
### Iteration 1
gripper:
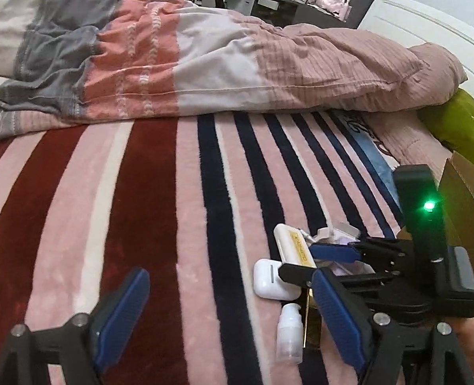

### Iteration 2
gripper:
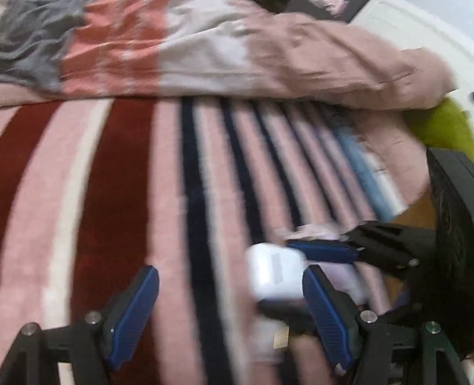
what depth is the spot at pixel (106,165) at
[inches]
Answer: 9.5
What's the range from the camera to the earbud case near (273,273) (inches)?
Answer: 6.8
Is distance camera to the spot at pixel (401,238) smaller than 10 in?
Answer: Yep
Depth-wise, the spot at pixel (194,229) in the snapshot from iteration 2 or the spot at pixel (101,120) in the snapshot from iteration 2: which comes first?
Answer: spot at pixel (194,229) in the snapshot from iteration 2
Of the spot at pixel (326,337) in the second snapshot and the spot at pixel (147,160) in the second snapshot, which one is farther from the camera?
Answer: spot at pixel (147,160) in the second snapshot
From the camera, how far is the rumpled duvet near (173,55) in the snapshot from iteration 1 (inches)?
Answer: 14.0
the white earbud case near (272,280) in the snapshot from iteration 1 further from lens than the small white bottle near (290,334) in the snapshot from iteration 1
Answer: Yep
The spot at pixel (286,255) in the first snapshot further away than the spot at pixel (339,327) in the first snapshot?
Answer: Yep
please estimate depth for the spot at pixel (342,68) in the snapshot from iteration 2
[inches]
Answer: 16.9
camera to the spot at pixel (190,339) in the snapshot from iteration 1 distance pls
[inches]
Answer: 6.9
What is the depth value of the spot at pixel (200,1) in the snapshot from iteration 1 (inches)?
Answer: 69.6
